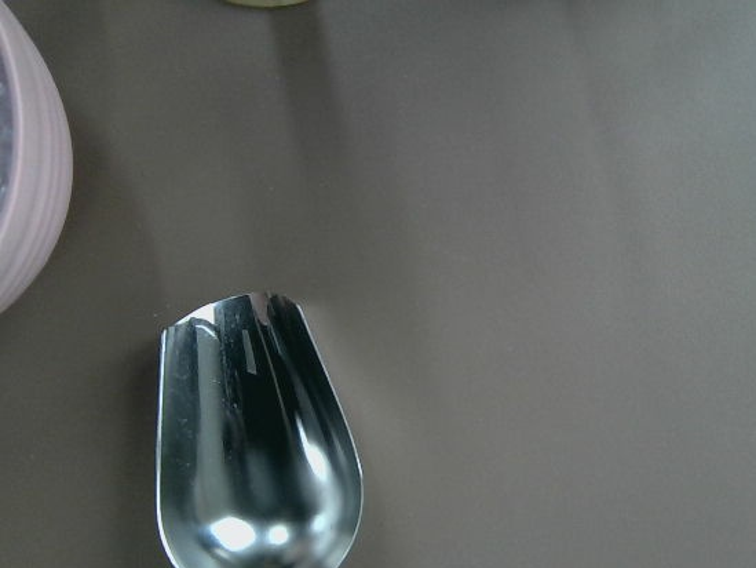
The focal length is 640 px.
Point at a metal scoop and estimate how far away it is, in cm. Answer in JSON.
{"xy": [258, 469], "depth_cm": 31.3}
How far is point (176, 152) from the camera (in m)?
0.329
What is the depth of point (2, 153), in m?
0.274
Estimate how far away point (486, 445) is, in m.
0.335
